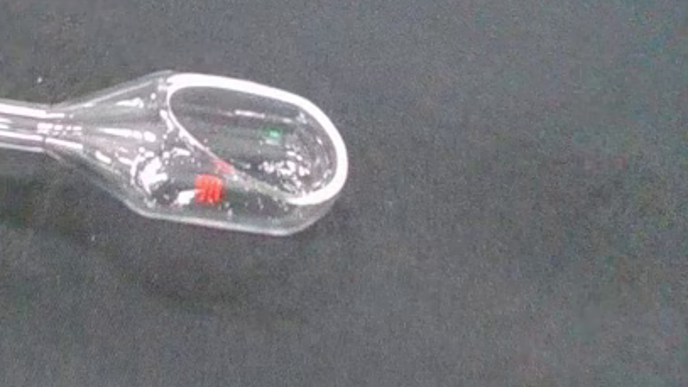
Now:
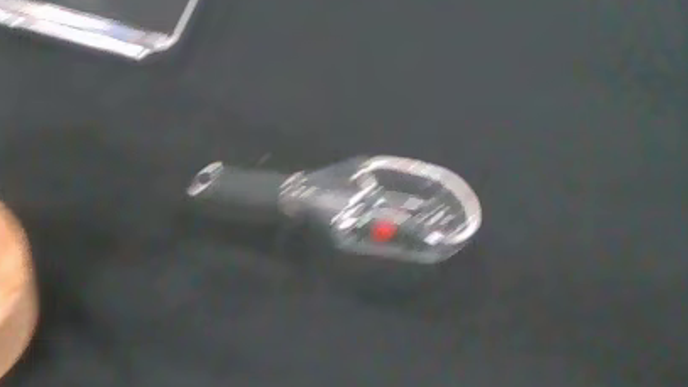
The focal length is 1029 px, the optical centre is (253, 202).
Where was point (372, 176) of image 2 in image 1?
[182, 104]
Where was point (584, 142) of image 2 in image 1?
[520, 61]
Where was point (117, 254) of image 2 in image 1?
out of view
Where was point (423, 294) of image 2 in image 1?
[258, 286]
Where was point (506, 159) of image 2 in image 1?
[405, 84]
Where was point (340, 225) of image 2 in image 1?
[134, 179]
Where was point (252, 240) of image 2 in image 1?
[0, 202]
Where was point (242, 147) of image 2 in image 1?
[8, 62]
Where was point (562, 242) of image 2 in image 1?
[478, 206]
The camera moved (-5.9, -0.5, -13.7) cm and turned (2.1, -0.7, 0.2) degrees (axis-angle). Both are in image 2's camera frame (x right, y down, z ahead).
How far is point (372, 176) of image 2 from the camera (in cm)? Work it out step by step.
In image 1: (182, 104)
Lens distortion: small
Without the rotation = (182, 104) rotated by (-2.1, 0.7, -0.2) degrees = (195, 142)
Shift in x = 195 - 372 = -177 px
Pixels from centre = 195 - 253 = -58 px
Depth = (focal length · move right - pixels from centre · move ahead) / shift = (1029 · (-5.9) - (-58) · (-13.7)) / (-177) = (-6071.1 - 794.6) / (-177) = -6865.7 / (-177) = 38.8 cm
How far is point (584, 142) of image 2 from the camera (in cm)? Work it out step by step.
In image 1: (520, 61)
Lens distortion: small
Without the rotation = (520, 61) rotated by (-2.1, 0.7, -0.2) degrees = (532, 98)
Shift in x = 532 - 584 = -52 px
Pixels from centre = 532 - 253 = 279 px
Depth = (focal length · move right - pixels from centre · move ahead) / shift = (1029 · (-5.9) - 279 · (-13.7)) / (-52) = (-6071.1 - (-3822.3)) / (-52) = -2248.8 / (-52) = 43.2 cm
